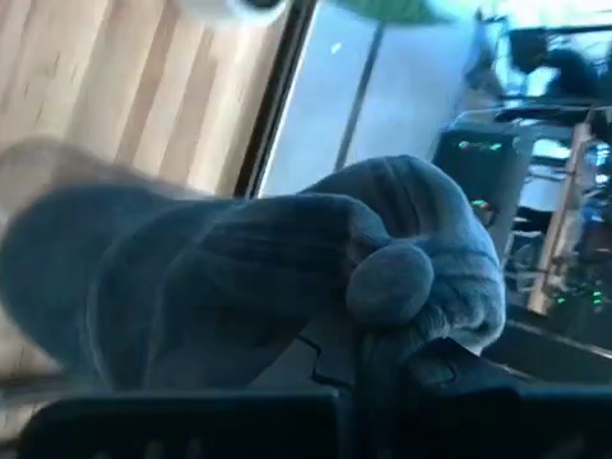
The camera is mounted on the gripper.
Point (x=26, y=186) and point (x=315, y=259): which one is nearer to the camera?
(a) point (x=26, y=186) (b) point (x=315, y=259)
b
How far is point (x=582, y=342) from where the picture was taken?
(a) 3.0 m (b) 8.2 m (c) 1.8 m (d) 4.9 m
a
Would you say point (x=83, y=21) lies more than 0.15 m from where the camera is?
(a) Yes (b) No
a
